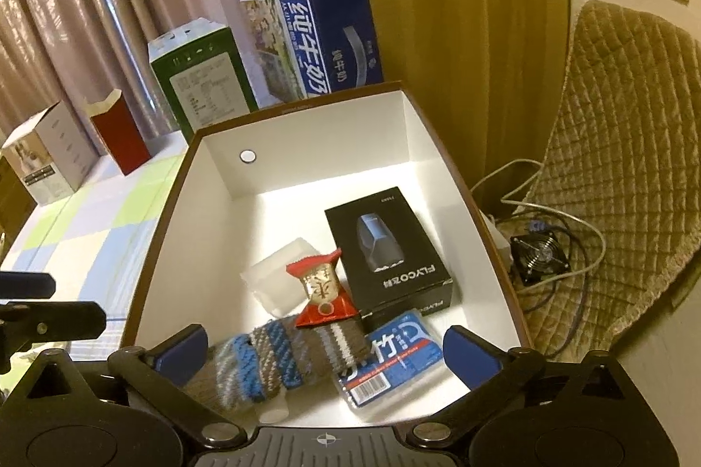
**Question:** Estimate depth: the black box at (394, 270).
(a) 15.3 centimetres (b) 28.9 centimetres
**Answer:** b

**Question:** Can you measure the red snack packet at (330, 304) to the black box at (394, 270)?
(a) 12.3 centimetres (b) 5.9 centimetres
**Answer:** b

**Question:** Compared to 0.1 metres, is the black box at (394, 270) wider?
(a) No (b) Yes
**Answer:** a

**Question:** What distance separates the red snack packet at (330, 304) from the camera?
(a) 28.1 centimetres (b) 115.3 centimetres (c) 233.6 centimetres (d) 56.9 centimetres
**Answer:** a

